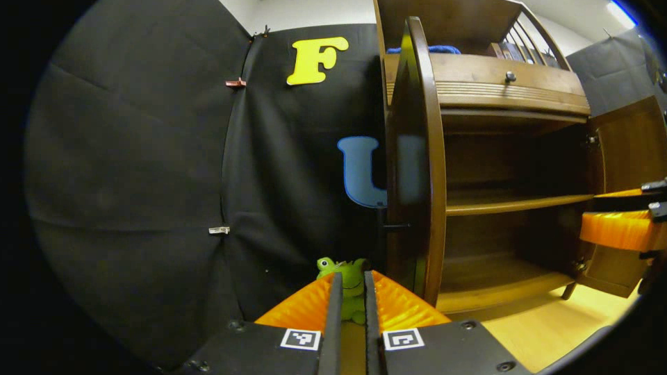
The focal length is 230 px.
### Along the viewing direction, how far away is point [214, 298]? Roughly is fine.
68 centimeters

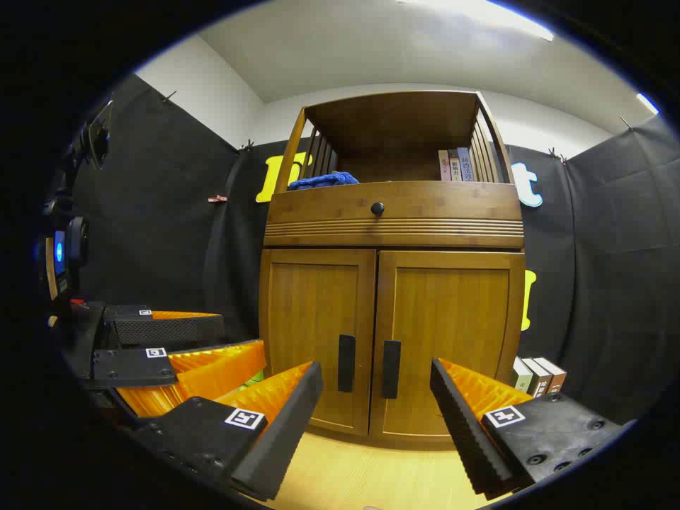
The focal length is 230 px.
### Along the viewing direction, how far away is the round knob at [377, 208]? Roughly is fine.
42 centimeters

